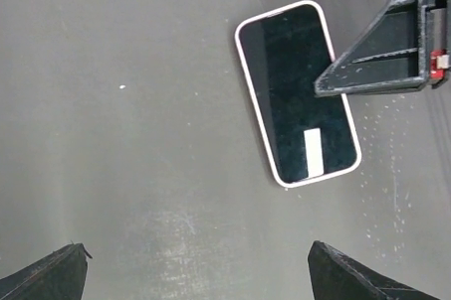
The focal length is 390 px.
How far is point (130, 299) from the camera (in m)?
0.283
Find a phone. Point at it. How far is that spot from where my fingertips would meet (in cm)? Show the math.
Where the fingertips would meet: pixel (195, 253), depth ≈ 14.9 cm
Phone: pixel (284, 46), depth ≈ 35.1 cm
Ahead = object depth - fingertip depth = 35.1 - 14.9 = 20.2 cm
Right of the fingertips ≈ 8.2 cm
Down from the fingertips ≈ -16.2 cm
Total distance = sqrt(ahead^2 + right^2 + down^2) = sqrt(20.2^2 + 8.2^2 + (-16.2)^2) = 27.2 cm
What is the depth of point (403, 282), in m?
0.411
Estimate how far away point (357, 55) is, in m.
0.307
